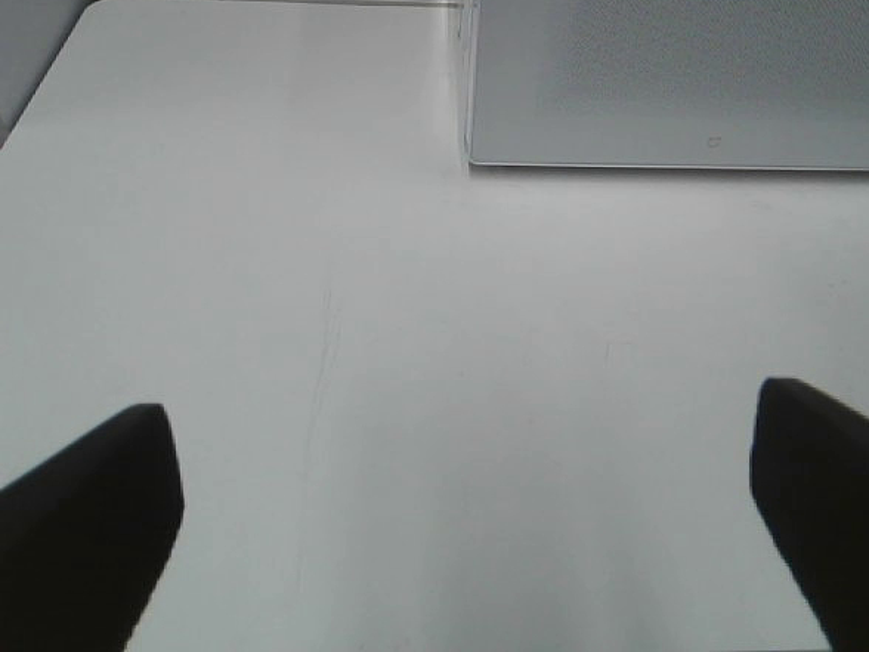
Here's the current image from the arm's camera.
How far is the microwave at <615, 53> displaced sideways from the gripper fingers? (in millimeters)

right 96mm

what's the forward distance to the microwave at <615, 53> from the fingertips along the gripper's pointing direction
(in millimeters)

371mm

